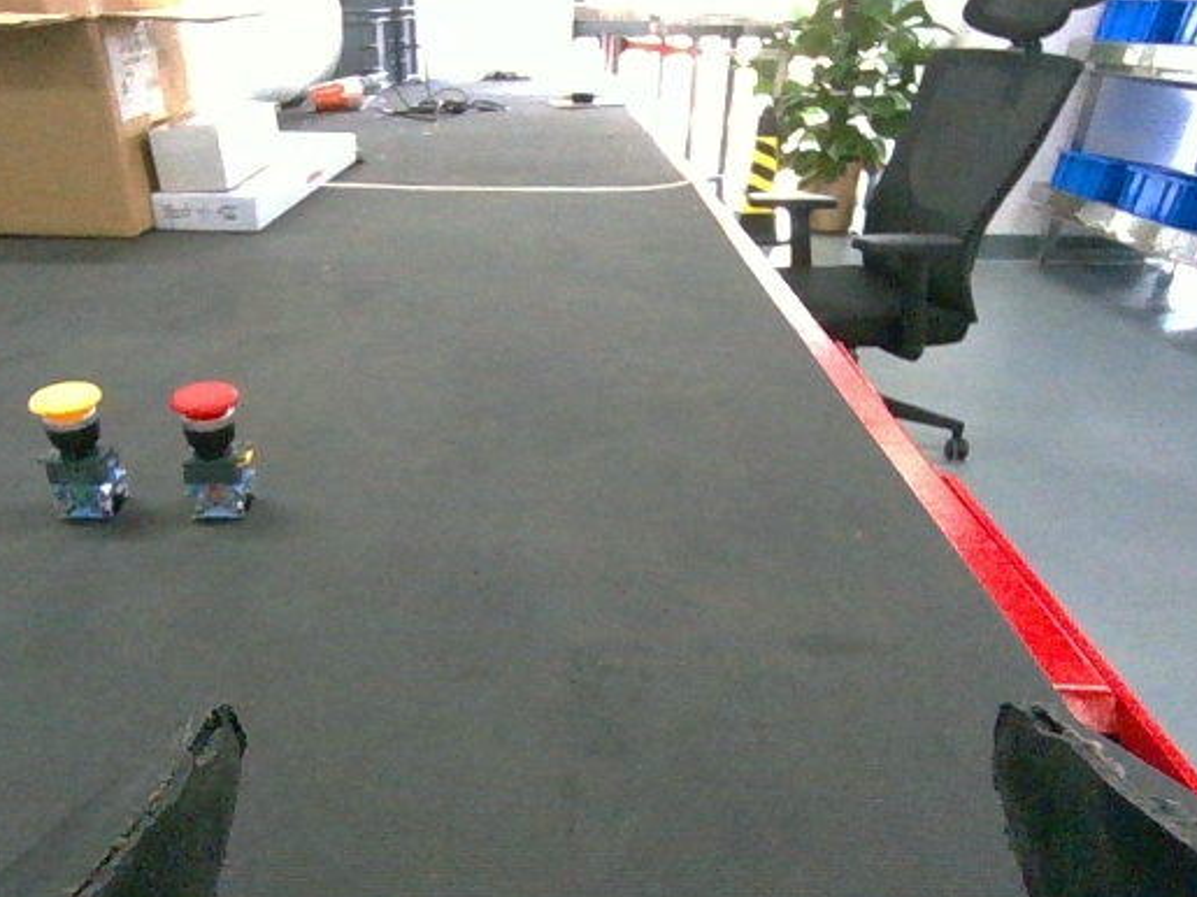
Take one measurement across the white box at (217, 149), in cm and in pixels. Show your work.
Physical size ≈ 9.3 cm
Opposite edges: (207, 114), (229, 187)
Apparent size = √((229 − 207)² + (187 − 114)²) = 76 px
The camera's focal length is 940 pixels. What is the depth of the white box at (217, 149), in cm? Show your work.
Distance = focal length × physical size ÷ apparent size = 940 × 9.3 ÷ 76 = 115.0 cm
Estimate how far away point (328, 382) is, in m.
0.77
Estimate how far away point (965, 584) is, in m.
0.52
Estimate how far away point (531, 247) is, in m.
1.15
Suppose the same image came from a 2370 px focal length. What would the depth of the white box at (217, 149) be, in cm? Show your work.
Distance = focal length × physical size ÷ apparent size = 2370 × 9.3 ÷ 76 = 290.0 cm
